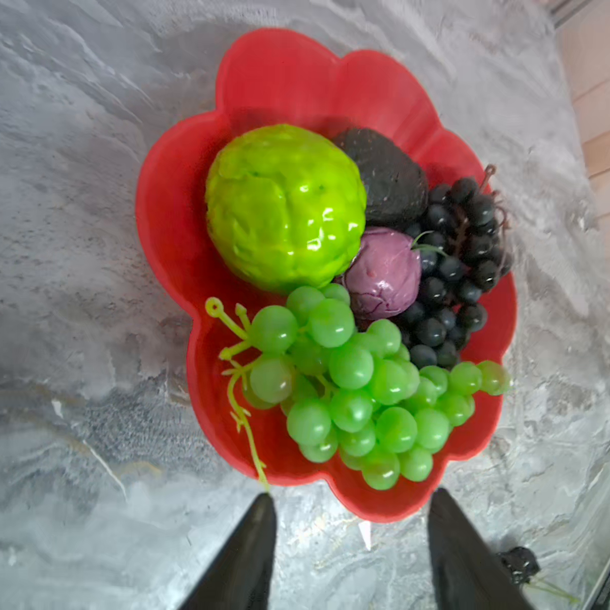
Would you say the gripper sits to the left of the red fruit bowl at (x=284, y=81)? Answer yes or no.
no
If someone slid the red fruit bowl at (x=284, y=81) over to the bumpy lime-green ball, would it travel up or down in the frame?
down
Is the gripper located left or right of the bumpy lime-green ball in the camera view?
right
